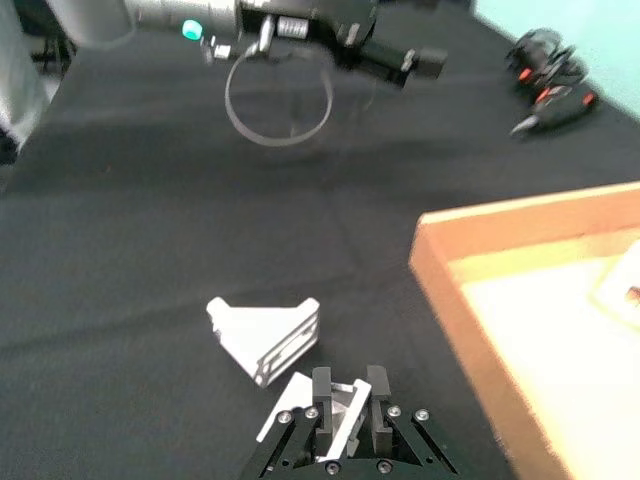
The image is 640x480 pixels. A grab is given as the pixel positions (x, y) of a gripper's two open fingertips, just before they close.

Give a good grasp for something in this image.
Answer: [[202, 329], [325, 362]]

